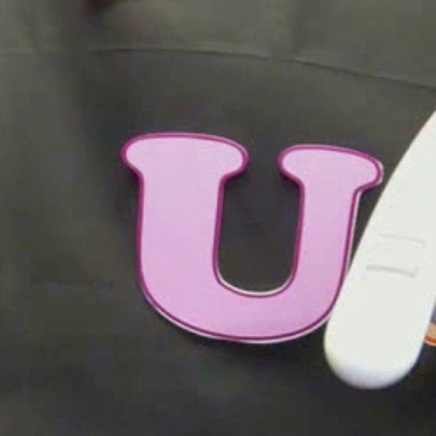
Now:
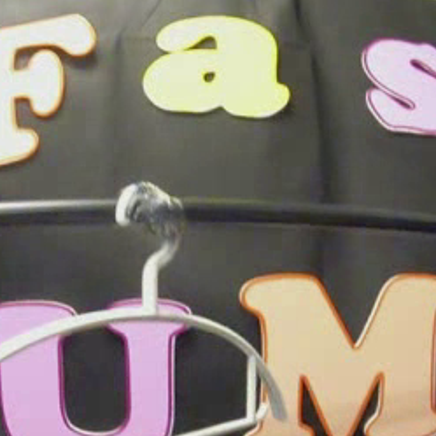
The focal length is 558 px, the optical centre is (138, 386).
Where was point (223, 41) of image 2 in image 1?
out of view
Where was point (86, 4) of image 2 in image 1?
out of view
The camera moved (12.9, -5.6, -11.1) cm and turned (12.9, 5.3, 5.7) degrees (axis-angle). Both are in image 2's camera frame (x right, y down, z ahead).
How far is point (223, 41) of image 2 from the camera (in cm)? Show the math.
Match in image 1: out of view, so can't triangulate
Depth by eye ≈ 72.5 cm
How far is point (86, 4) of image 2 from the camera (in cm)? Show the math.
Match in image 1: out of view, so can't triangulate
Depth by eye ≈ 73.7 cm
